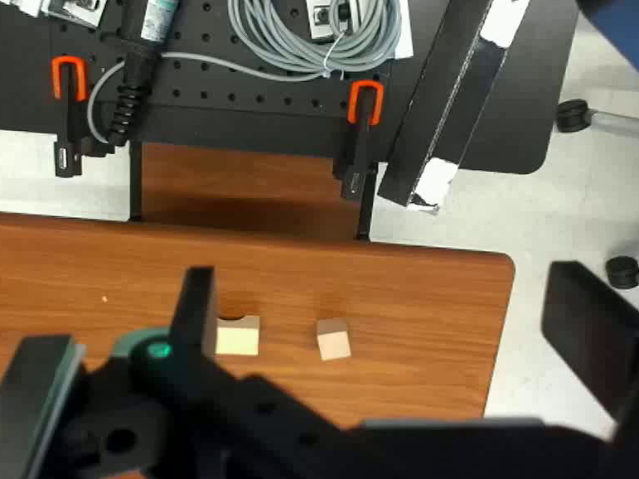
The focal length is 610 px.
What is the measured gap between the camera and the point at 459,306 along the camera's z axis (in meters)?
0.619

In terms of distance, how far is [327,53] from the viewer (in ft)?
1.706

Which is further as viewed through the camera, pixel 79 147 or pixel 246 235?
pixel 246 235

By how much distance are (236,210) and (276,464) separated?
0.688 metres

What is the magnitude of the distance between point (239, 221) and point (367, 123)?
28.2 centimetres

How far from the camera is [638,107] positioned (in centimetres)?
126.2

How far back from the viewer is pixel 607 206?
1.344 metres

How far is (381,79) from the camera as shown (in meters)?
0.555

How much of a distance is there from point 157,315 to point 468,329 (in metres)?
0.317

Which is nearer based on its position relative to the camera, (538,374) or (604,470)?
(604,470)

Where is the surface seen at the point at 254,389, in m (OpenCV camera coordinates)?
(-0.010, 0.023, 0.094)

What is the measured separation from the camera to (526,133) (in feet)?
1.872

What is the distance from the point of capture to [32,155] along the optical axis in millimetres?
1277

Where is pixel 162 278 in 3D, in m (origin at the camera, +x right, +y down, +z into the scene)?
(-0.158, 0.039, 0.604)

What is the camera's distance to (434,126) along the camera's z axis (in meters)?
0.549

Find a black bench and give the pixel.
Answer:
(264,118)

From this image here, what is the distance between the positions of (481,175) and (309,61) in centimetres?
86.0

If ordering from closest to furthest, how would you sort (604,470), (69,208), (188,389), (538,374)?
(604,470)
(188,389)
(69,208)
(538,374)
